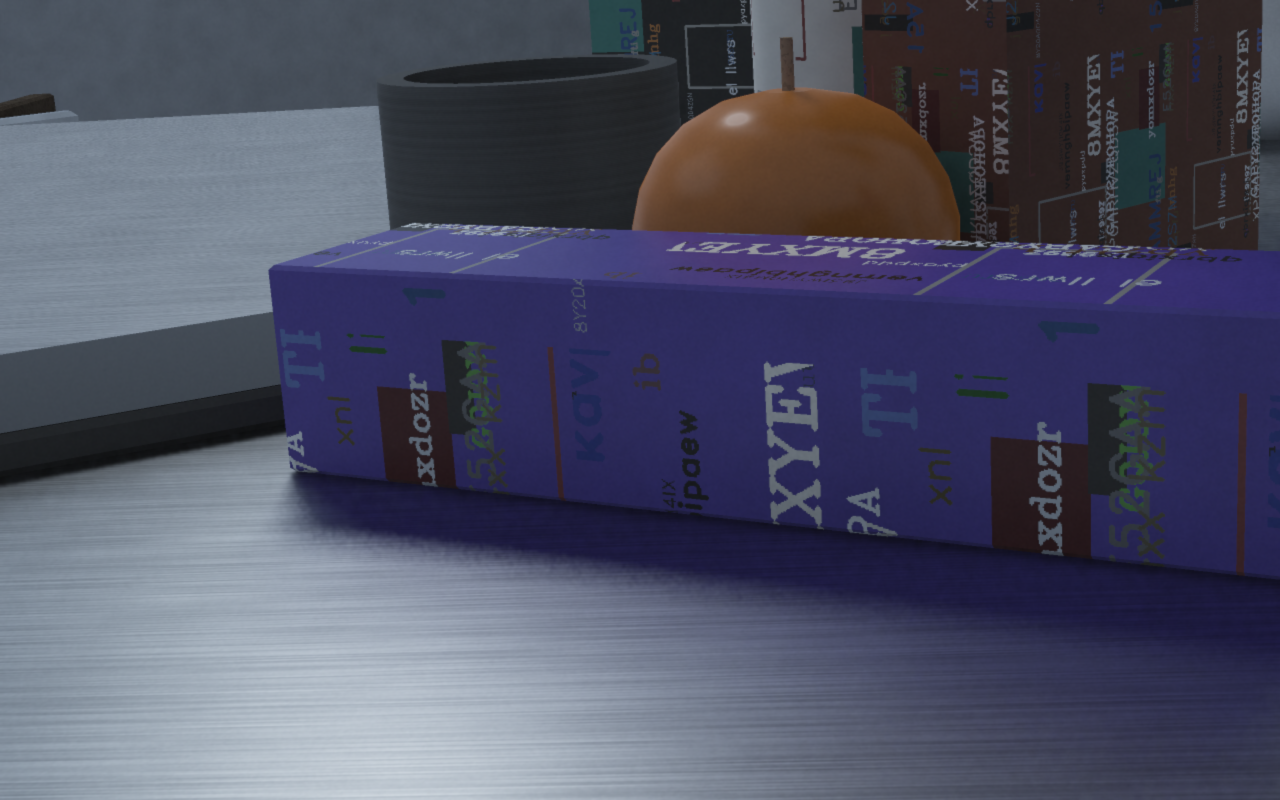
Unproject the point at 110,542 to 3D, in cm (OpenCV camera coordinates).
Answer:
(-8.8, 2.4, 32.6)

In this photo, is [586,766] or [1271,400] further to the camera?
[1271,400]

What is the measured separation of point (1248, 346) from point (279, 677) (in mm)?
140

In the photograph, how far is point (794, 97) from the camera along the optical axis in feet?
1.23

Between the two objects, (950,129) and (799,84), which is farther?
(799,84)

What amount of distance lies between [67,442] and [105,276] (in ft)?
0.69

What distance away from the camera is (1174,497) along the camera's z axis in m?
0.28

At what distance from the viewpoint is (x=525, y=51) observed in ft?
13.65

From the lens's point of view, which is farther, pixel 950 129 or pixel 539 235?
pixel 950 129

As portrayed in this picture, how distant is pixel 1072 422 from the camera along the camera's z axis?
28.4cm

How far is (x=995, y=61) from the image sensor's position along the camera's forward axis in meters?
0.38

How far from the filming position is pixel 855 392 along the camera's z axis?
30.0 cm

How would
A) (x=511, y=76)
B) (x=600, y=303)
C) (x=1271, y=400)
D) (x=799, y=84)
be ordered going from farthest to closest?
(x=511, y=76), (x=799, y=84), (x=600, y=303), (x=1271, y=400)

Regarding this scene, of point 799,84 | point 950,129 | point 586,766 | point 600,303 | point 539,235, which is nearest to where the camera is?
point 586,766

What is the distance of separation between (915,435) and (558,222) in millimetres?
285

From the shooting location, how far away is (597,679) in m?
0.26

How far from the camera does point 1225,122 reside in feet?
1.43

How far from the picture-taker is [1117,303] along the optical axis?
0.912 ft

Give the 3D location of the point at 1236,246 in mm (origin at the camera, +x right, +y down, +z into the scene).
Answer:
(136, -35, 446)

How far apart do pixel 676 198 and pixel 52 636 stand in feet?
0.47

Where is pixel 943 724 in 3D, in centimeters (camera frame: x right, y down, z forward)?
(3.7, 3.9, 23.6)

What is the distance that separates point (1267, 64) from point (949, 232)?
330 mm

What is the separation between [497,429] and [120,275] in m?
0.27
